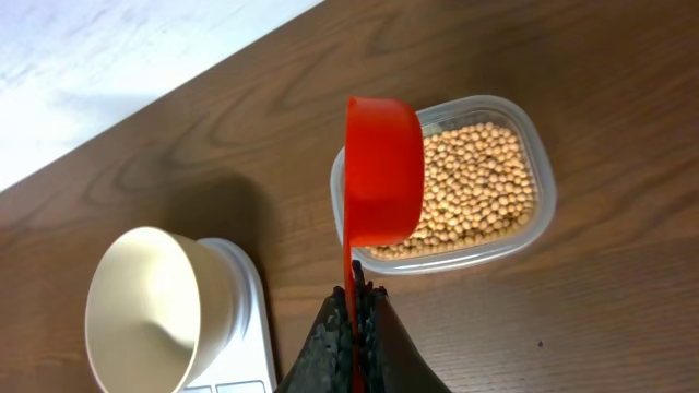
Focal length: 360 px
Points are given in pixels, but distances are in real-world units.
How far are the point at x=52, y=147 and the point at x=24, y=320 from each other? No need to be exact.
30 cm.

Please tell me the depth of the point at x=86, y=52 as seen from the camera. No need to be exact.
42 cm.

Camera-to-point at x=98, y=223 range? No need to be exact.
56 cm.

Where along the depth axis is the point at x=24, y=320, counting from the camera? No need to be exact.
61 cm.

please estimate depth for the point at x=685, y=139
No need to be exact.
26 cm.

